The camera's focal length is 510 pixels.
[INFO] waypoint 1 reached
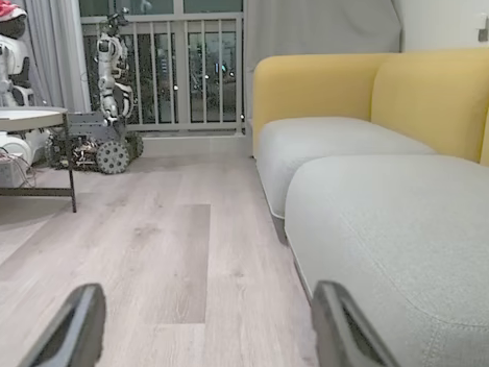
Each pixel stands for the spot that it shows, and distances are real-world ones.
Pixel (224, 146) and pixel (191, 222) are 6.0 ft apart.
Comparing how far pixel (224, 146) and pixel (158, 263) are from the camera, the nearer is pixel (158, 263).
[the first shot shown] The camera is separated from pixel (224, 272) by 5.6 ft.
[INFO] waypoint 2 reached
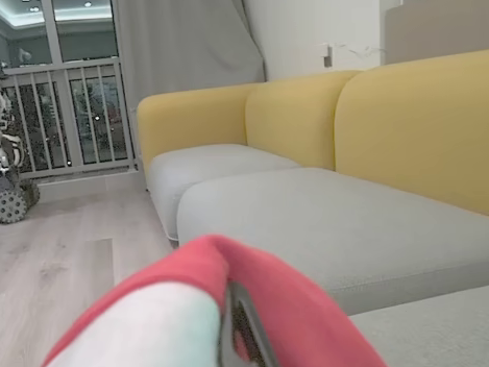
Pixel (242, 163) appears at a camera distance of 7.0 ft.
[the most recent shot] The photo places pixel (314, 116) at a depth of 7.0 ft.
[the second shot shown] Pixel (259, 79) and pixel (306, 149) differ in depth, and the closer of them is pixel (306, 149).
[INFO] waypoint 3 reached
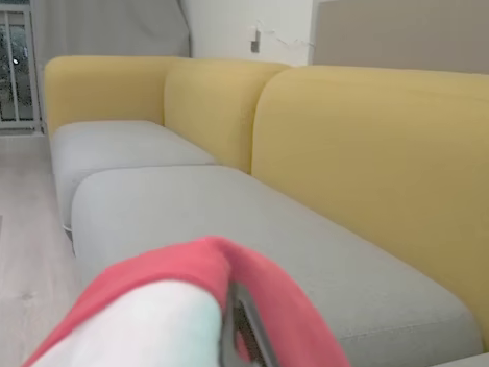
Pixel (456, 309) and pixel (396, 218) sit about 1.0 ft from each other.
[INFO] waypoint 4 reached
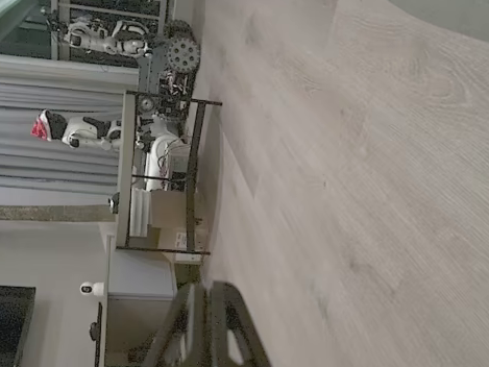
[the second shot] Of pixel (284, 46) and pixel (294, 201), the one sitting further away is pixel (284, 46).
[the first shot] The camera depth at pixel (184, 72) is 13.5 ft.
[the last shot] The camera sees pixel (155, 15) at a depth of 13.3 ft.
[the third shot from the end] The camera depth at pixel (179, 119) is 10.3 ft.
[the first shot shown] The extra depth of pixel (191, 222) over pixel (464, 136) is 1.3 ft.
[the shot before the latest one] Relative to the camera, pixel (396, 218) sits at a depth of 3.7 ft.
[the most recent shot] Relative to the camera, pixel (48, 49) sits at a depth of 13.2 ft.
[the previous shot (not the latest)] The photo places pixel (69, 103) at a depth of 9.2 ft.
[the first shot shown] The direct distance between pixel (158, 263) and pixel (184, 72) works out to 8.6 ft.
